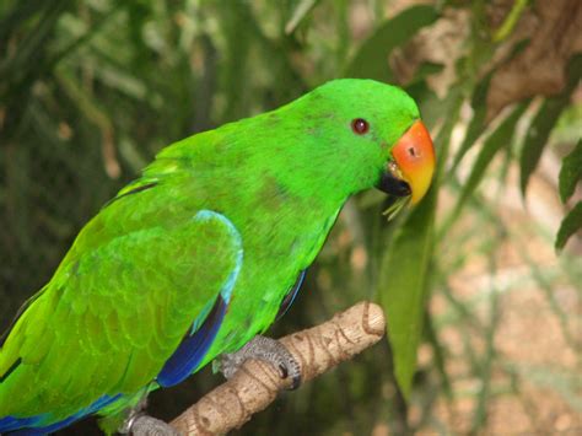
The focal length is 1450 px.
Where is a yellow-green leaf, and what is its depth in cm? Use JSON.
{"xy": [407, 285], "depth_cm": 73.1}
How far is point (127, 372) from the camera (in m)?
0.588
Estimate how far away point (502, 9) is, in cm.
77.2
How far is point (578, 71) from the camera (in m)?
0.788
